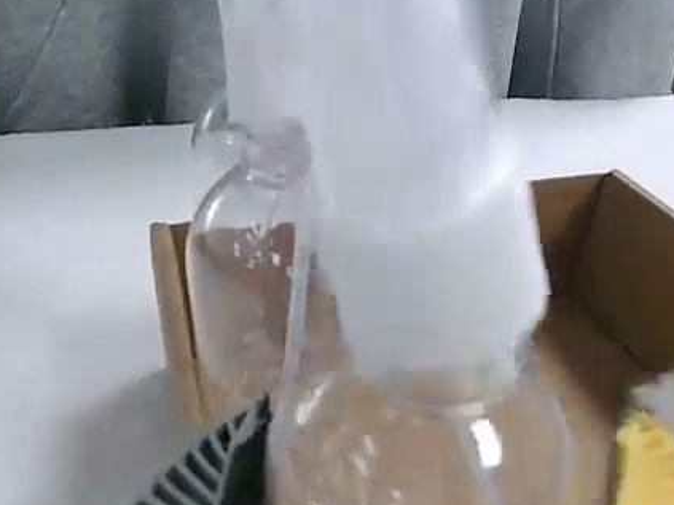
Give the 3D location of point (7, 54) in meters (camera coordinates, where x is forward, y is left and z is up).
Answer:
(0.362, 0.164, 0.098)

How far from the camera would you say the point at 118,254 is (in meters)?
0.29

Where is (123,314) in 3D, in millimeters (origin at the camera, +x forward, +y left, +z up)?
(256, 76, -22)

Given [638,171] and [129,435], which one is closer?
[129,435]

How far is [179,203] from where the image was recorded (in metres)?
0.32

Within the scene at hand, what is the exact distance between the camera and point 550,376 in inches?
9.26

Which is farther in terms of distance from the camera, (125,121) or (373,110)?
(125,121)

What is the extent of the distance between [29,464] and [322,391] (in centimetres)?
14.1

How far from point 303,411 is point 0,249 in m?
0.23

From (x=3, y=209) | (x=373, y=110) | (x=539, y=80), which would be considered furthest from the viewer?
(x=539, y=80)

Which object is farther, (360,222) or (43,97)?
(43,97)

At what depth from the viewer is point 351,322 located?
0.287ft

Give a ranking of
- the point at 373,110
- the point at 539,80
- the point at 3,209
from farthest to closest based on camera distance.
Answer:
the point at 539,80 → the point at 3,209 → the point at 373,110

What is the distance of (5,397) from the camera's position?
0.22 metres

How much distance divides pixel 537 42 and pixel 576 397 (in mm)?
272

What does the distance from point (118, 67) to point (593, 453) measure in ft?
0.96

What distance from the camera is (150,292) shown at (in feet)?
0.88

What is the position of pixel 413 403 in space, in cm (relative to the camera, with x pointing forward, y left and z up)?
(8.9, -1.0, -1.9)

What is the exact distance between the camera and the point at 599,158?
15.17 inches

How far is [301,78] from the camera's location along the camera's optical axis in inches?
2.87

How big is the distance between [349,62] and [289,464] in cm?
5.2

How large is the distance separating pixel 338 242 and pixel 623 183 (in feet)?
0.61

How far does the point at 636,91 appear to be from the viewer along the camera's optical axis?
1.480ft
